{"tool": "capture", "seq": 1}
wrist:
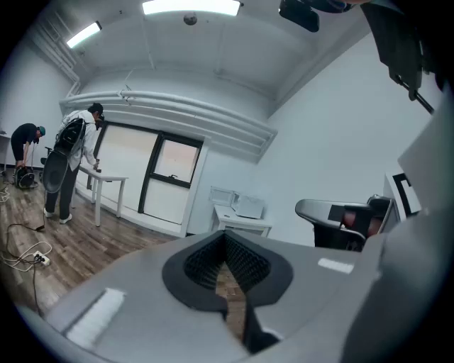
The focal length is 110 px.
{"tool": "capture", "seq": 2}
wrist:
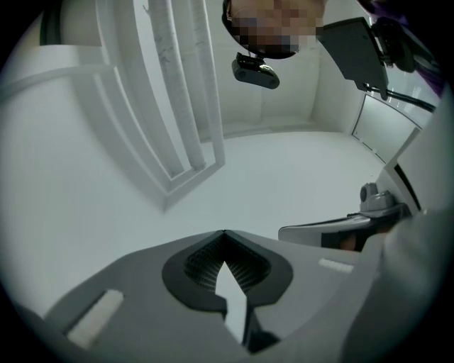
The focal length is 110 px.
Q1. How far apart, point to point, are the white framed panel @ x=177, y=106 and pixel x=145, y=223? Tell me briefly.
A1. It comes to 0.71 meters.

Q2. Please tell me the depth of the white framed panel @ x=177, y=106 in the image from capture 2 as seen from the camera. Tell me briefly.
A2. It's 0.56 meters away.

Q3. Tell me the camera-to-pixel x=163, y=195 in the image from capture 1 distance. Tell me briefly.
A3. Depth: 1.79 meters.

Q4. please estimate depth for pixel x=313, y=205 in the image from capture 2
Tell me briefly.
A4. Around 0.61 meters.

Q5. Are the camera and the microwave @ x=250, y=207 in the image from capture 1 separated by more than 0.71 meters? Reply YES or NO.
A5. YES

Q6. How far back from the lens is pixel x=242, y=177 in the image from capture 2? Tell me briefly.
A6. About 0.83 meters from the camera.

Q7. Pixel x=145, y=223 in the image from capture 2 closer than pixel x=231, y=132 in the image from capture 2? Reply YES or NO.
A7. YES

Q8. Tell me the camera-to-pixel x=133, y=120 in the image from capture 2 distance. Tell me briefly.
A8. I'd estimate 0.48 meters.

